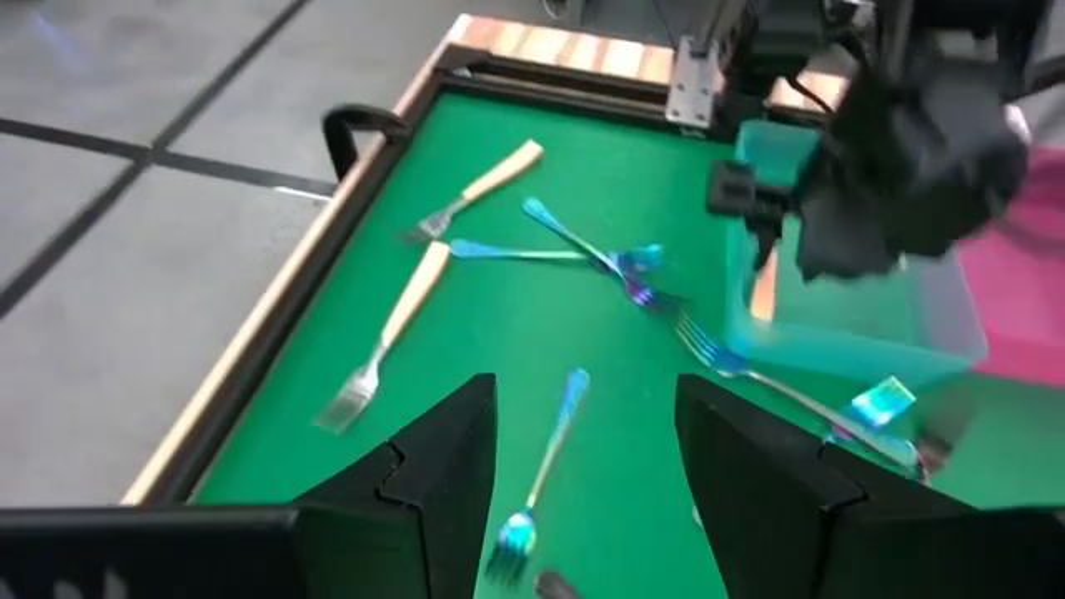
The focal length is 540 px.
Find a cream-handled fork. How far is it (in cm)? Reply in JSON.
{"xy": [350, 405], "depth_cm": 43.0}
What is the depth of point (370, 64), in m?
2.13
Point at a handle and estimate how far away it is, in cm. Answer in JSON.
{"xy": [435, 258], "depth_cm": 50.9}
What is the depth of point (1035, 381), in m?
0.45
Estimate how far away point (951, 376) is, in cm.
45.3
